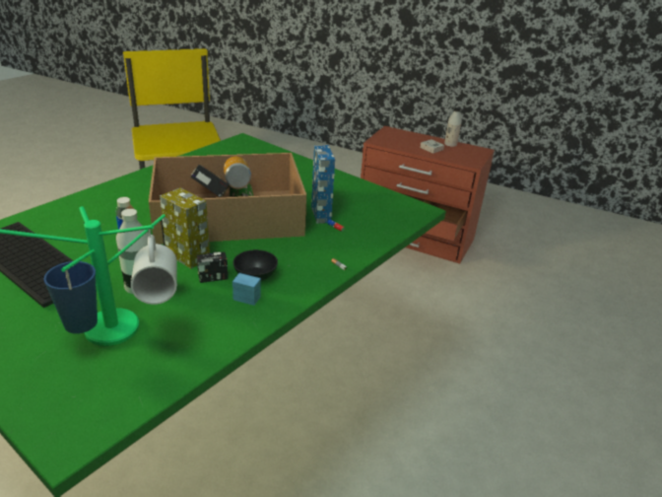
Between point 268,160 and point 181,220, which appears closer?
point 181,220

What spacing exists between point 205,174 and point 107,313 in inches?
18.23

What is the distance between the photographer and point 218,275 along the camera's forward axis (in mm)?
1285

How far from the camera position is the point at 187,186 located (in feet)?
5.293

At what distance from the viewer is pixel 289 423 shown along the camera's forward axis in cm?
200.9

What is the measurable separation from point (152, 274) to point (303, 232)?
0.511m

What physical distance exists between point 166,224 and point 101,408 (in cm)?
48.2

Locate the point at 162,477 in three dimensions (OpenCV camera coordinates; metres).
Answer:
(-0.536, 0.726, 1.793)

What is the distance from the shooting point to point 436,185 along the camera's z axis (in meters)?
2.776

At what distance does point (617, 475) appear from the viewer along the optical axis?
75.80 inches

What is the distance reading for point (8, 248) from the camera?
51.93 inches

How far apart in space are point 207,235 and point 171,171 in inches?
13.78

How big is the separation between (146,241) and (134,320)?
6.65 inches

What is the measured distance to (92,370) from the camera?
1038mm

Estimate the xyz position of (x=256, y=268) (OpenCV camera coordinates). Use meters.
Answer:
(-0.175, 0.047, 1.337)

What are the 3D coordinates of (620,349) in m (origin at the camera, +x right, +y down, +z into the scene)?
(1.213, 0.424, 2.460)

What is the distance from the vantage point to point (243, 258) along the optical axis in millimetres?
1333

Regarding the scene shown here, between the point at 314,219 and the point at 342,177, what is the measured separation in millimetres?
286

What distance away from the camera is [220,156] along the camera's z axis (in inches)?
62.36

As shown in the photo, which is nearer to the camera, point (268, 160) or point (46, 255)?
point (46, 255)
